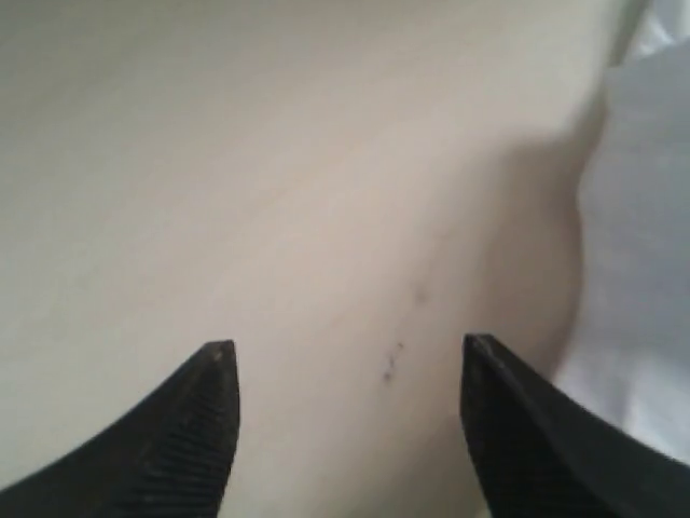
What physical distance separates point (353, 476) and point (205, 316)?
6.9 cm

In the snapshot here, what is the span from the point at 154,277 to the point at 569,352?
13.9cm

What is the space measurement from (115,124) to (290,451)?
12.3 centimetres

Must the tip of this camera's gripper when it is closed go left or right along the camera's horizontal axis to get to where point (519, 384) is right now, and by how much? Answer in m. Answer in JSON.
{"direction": "right", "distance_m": 0.029}

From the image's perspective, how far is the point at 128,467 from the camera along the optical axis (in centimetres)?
7.0

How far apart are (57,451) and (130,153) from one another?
0.096 m

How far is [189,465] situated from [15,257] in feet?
0.400

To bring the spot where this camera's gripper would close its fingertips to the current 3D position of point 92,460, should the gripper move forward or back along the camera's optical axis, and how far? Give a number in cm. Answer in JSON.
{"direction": "back", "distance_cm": 4.7}

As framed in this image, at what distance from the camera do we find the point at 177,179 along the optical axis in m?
0.180

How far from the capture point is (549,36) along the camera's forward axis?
0.195 m

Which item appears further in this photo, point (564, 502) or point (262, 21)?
point (262, 21)

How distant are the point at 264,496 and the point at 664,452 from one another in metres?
0.127

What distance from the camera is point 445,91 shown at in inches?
7.50

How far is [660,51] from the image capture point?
0.171m

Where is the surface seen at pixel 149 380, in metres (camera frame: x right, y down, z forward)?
(-0.061, 0.046, 0.169)

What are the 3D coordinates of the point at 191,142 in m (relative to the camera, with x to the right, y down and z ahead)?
(-0.052, -0.032, 0.182)

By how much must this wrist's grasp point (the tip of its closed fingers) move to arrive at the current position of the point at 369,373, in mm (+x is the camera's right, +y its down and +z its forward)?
(7, 13, 54)

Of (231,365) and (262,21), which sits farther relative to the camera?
(262,21)

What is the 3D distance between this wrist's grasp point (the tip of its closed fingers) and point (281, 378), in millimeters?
58

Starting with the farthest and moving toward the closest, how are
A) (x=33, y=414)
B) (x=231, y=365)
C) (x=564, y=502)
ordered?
1. (x=33, y=414)
2. (x=231, y=365)
3. (x=564, y=502)

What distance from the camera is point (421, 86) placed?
0.190 meters

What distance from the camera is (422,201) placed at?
0.184 m

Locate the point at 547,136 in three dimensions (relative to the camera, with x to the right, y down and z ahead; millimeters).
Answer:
(72, -35, 189)

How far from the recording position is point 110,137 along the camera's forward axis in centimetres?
18.1

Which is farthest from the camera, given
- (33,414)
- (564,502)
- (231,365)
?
(33,414)

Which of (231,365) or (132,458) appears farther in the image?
(231,365)

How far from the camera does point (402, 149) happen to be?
0.186 meters
